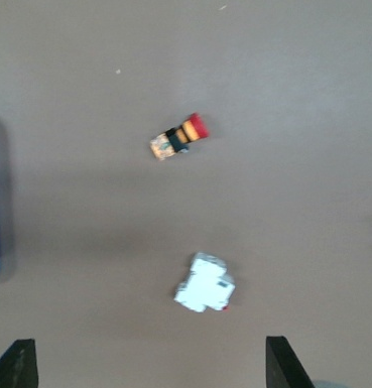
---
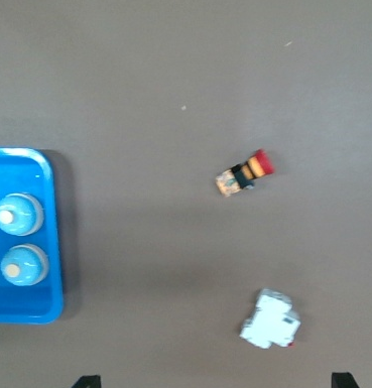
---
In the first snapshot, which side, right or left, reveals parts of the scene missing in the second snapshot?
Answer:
right
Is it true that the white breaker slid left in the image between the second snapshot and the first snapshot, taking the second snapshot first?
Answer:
yes
